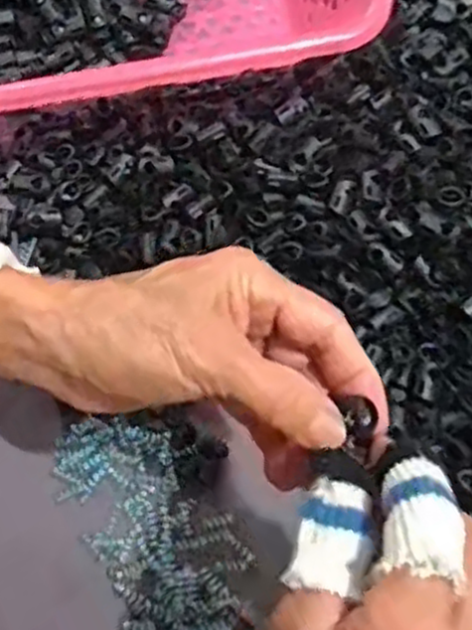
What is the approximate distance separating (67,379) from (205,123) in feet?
0.646

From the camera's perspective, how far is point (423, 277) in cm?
40.2

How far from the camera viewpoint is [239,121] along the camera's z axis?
1.358 feet

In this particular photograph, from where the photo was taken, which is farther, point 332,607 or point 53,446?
point 53,446

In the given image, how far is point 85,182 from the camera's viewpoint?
1.317 feet

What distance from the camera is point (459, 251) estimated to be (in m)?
0.394

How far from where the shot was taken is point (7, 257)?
28.1cm

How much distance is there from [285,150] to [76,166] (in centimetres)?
11.8

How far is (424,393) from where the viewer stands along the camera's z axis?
40.3 centimetres

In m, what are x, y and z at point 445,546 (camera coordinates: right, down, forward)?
(0.059, 0.065, 0.232)

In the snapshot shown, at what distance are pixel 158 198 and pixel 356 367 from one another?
169 mm

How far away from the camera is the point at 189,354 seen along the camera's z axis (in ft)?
0.834

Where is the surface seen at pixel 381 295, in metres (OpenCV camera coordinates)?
(0.075, -0.012, 0.408)

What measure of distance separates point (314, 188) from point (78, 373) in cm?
19.0

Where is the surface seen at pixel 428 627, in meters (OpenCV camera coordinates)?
(0.051, 0.085, 0.225)

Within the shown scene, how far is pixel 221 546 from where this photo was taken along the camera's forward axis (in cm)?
39.7

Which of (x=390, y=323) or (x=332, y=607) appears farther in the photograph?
(x=390, y=323)

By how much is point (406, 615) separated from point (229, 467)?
0.185 meters

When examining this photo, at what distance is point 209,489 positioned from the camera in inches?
15.79

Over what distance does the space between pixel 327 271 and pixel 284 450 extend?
0.138 meters
